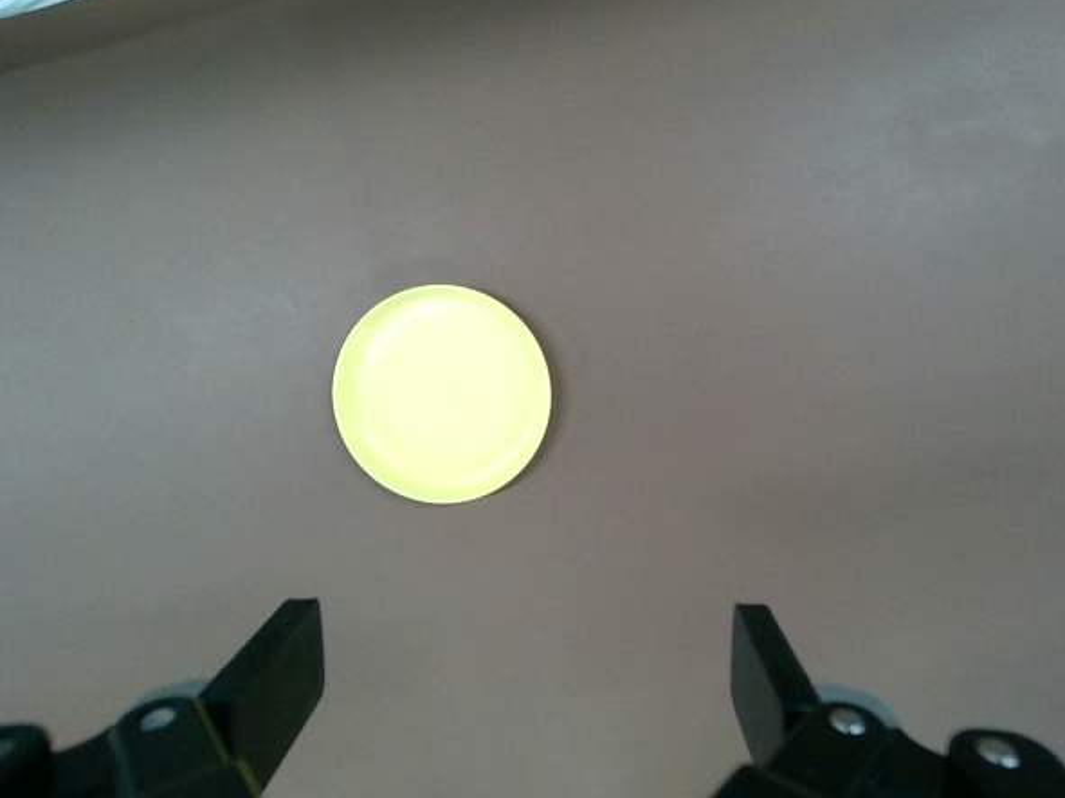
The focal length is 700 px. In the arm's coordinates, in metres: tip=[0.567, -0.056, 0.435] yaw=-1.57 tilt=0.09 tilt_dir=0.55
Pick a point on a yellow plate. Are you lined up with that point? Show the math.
Yellow plate: pixel (442, 391)
Going straight down, the gripper lands at: (588, 420)
Error right in the picture ≈ -0.125 m
Error up in the picture ≈ 0.025 m
Picture right, in the arm's axes = (cos(yaw), sin(yaw)) = (cos(-1.57), sin(-1.57)) = (0.001, -1.000)
Picture up, in the arm's axes = (-sin(yaw), cos(yaw)) = (1.000, 0.001)
Move = error right · picture right + error up · picture up = -0.125 · (0.001, -1.000) + 0.025 · (1.000, 0.001) = (0.025, 0.125) m
Target = tip + move = (0.567, -0.056) + (0.025, 0.125) = (0.592, 0.069) m
Distance to move = √(0.025² + 0.125²) = 0.127 m
Lined up (within 0.02 m)? 0.127 ≥ 0.02, so no
